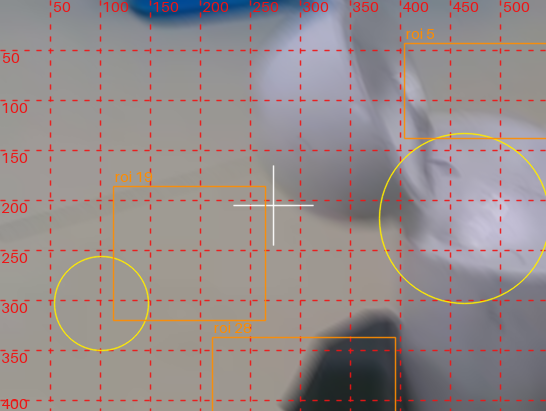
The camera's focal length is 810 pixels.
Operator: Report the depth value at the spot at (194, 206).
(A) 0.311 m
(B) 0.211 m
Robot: (A) 0.311 m
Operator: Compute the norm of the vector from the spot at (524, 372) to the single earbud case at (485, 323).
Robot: 0.007 m.
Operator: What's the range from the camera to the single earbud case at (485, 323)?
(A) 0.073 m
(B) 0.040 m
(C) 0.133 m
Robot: (A) 0.073 m
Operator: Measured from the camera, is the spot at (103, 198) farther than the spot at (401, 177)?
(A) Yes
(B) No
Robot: (A) Yes
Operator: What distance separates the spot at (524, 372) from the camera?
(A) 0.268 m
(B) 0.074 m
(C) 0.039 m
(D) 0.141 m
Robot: (B) 0.074 m
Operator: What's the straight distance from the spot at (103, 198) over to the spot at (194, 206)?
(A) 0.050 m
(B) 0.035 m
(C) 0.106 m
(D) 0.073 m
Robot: (B) 0.035 m
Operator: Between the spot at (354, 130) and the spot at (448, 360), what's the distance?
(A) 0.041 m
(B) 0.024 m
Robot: (B) 0.024 m
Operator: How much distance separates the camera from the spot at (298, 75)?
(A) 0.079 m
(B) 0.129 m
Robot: (A) 0.079 m
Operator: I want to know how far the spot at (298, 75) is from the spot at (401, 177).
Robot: 0.014 m.
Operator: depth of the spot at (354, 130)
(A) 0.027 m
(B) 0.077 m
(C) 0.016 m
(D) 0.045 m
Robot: (B) 0.077 m
